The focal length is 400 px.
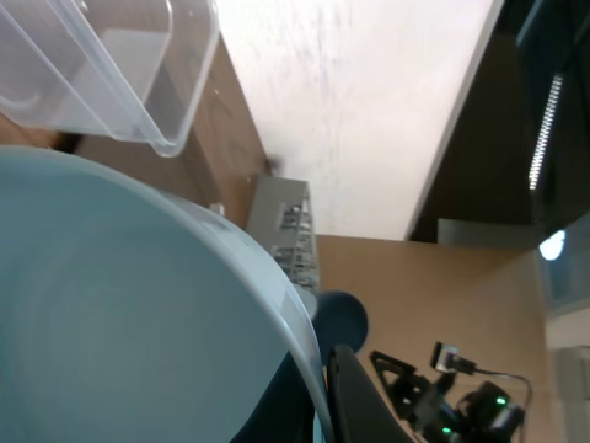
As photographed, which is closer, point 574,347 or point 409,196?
point 409,196

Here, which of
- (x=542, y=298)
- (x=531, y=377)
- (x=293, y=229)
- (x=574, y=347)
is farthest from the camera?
(x=574, y=347)

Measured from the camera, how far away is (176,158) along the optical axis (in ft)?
1.505

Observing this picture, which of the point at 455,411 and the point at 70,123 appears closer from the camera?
the point at 70,123

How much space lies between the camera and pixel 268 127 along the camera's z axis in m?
0.777

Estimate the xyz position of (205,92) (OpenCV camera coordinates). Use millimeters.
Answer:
(-117, -169, 535)

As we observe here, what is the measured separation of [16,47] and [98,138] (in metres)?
0.148

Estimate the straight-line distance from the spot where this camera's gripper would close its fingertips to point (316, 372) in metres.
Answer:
0.022

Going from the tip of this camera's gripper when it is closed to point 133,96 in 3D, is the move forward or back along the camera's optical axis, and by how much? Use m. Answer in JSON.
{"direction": "forward", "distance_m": 0.107}

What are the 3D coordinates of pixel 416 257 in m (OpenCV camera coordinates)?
(0.382, 0.114, 1.236)

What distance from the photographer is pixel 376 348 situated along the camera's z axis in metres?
1.146

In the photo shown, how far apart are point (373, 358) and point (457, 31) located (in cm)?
50.0

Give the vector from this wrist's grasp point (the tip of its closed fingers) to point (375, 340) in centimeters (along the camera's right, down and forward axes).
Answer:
(23.2, 31.4, 106.2)

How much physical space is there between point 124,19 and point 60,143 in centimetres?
10.1

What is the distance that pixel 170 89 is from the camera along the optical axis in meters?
0.275

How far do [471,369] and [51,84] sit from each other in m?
0.617

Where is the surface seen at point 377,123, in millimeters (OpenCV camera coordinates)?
(151, -178, 719)

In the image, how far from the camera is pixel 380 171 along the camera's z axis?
881 mm

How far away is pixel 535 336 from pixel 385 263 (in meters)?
0.476

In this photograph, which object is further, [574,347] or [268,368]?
[574,347]

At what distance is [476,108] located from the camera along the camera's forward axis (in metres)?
0.675

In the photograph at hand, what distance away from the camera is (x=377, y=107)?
678mm

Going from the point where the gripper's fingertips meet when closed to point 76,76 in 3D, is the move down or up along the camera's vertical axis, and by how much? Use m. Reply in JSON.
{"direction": "up", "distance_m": 0.101}

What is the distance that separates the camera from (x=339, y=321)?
1.045 metres

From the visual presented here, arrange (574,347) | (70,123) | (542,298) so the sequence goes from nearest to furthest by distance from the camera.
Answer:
(70,123), (542,298), (574,347)

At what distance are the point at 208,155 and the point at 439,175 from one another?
1.765 feet

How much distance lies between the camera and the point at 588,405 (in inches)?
93.96
